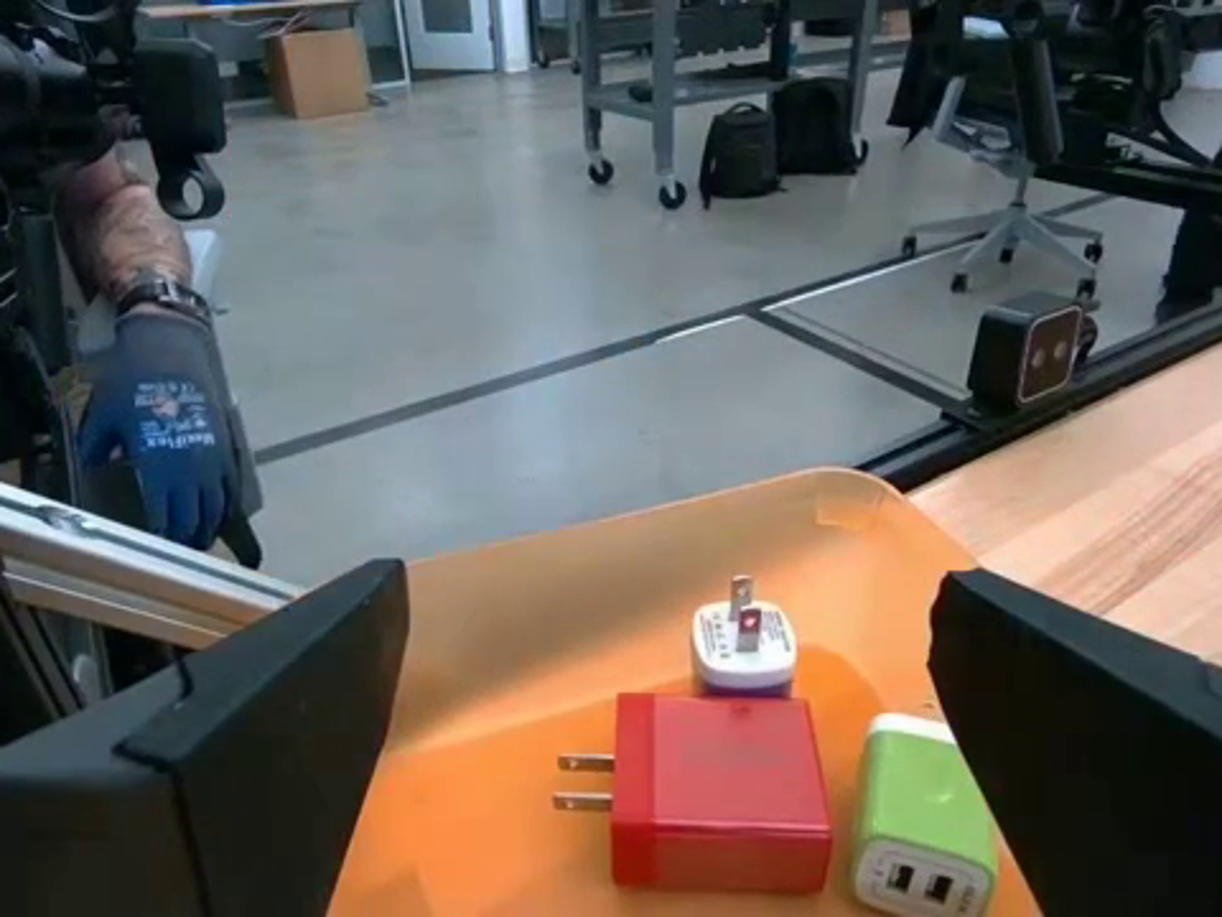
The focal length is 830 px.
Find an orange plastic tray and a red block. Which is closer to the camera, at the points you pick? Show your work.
Orange plastic tray: pixel (551, 612), depth ~ 25.5 cm
Red block: pixel (719, 818), depth ~ 20.3 cm
Comparison: 20.3 < 25.5
Closer to the camera: red block
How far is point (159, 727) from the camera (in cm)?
6.3
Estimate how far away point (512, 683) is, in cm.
26.6
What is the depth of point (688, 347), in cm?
249.3
